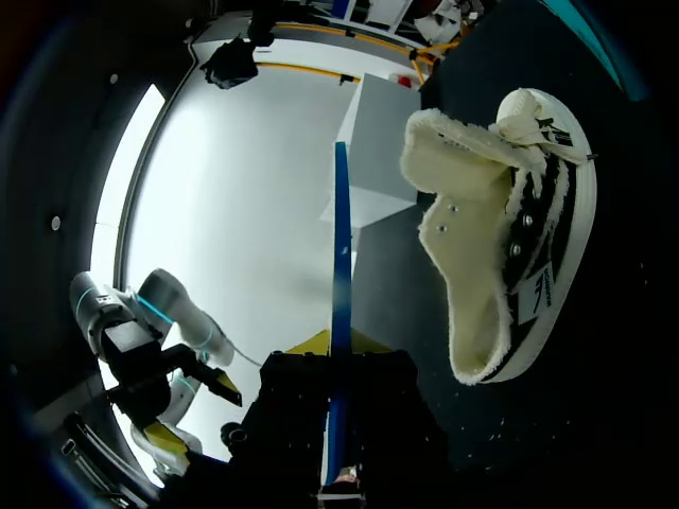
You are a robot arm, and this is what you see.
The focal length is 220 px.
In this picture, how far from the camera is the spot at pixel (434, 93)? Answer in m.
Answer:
0.344 m.
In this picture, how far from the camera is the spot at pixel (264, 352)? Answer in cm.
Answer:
149.9 cm.
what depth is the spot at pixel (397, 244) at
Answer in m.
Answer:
0.447 m.
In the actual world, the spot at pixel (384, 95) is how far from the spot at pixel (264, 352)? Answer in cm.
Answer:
169.1 cm.
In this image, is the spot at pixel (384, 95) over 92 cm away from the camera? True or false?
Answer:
False.
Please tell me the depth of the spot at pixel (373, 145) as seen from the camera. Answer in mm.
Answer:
375 mm.
